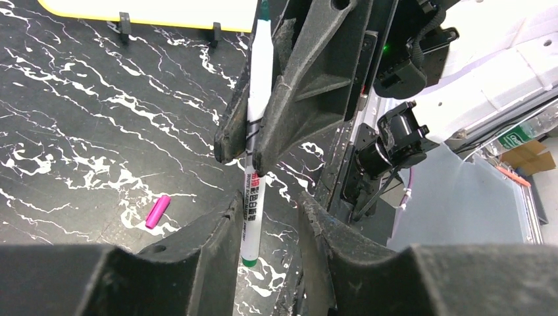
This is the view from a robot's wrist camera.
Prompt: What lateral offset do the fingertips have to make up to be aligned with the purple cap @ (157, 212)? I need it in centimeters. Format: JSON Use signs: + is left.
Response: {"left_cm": 13.5}

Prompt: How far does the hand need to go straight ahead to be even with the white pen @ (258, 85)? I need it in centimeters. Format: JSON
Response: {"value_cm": 1.3}

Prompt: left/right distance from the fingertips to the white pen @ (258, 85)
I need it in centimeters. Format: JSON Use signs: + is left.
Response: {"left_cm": 0.4}

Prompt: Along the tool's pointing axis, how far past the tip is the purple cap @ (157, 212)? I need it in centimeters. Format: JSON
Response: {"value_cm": 8.6}

